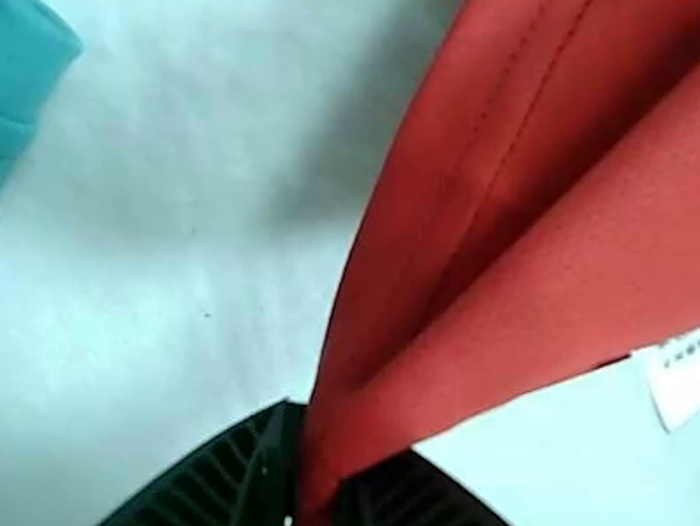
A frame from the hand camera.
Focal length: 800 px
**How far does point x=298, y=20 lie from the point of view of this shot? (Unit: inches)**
That's 5.8in.

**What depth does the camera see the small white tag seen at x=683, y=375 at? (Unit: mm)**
Maybe 187mm.

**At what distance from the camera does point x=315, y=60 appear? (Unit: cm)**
Around 14.9cm.

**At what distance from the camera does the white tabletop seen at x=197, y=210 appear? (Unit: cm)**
Close to 16.1cm.

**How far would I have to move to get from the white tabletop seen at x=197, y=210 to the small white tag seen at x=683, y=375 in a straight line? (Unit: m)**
Just about 0.117m.

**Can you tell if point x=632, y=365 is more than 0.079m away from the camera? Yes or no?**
yes

